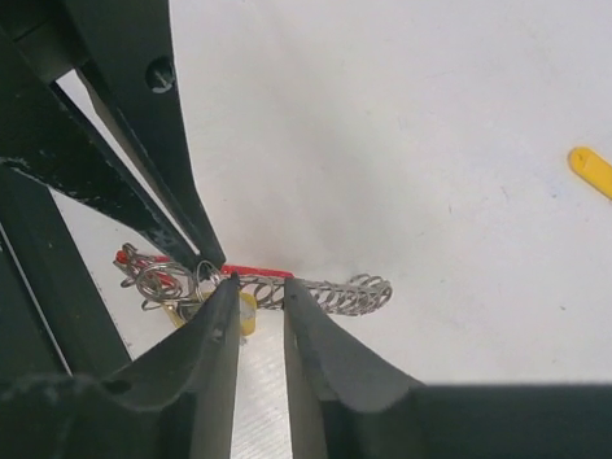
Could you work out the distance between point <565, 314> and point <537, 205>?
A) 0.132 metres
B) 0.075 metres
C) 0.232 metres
B
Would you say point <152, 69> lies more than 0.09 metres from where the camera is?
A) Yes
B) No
A
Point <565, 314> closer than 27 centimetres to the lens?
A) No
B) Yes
A
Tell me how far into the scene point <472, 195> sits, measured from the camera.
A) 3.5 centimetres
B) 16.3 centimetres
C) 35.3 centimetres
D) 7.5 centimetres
C
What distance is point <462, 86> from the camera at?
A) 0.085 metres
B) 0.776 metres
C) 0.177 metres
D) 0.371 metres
D
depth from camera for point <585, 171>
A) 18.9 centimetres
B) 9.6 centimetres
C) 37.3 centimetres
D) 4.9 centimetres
C
